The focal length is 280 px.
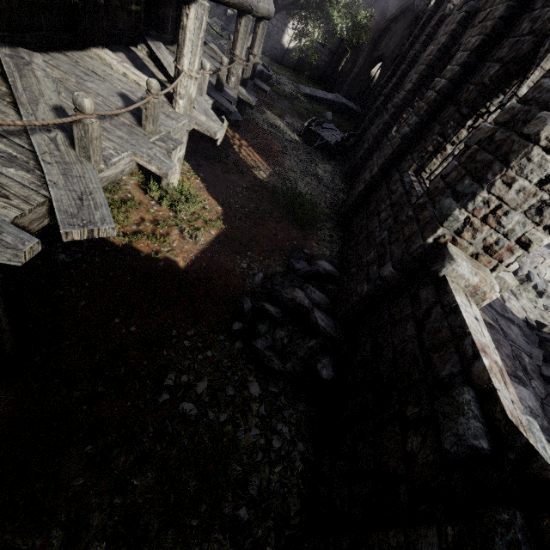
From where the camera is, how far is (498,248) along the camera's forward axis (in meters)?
4.11

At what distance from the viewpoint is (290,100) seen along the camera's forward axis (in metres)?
19.2

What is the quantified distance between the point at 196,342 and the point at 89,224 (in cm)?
266

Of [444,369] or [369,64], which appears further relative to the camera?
[369,64]

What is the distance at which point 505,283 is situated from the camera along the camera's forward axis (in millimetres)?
4566

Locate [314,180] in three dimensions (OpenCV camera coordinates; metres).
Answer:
(1.73, -4.06, 11.88)

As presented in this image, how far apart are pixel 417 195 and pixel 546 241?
280 cm

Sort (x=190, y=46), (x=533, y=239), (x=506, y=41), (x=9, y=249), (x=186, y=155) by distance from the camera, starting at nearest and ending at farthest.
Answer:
(x=9, y=249), (x=533, y=239), (x=190, y=46), (x=506, y=41), (x=186, y=155)

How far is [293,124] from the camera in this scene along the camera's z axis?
1574 centimetres

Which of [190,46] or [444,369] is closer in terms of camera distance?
[444,369]

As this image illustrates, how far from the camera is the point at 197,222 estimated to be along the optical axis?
272 inches

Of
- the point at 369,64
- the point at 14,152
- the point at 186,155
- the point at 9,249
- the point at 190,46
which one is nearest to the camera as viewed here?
the point at 9,249

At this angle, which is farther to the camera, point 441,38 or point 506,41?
point 441,38

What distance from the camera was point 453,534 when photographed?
1.99m

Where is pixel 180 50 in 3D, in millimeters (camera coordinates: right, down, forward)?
(-1690, -4000, 4895)

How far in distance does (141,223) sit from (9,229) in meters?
3.75

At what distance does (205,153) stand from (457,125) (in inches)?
284

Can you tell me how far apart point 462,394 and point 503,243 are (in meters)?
2.63

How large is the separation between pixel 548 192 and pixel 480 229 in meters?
0.81

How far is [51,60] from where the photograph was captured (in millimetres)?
4500

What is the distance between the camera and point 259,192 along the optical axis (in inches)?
362

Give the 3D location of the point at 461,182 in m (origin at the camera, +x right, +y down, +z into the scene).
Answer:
(2.87, -1.42, 4.22)

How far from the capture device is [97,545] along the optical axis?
2920 millimetres
